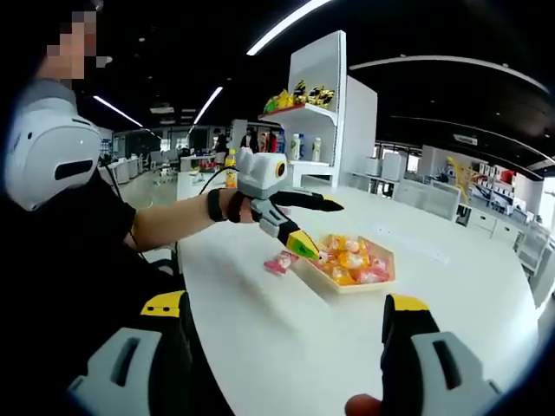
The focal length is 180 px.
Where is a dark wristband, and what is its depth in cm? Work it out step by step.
Location: (212, 199)
Edges: (211, 189), (217, 221)
Apparent span = √((217 − 211)² + (221 − 189)²) = 33 px
Actual span ≈ 6.3 cm
Depth = focal length × actual span ÷ apparent span = 180 × 6.3 ÷ 33 = 34.4 cm
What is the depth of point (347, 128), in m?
2.686
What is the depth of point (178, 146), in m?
5.542
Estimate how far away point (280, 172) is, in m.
0.292
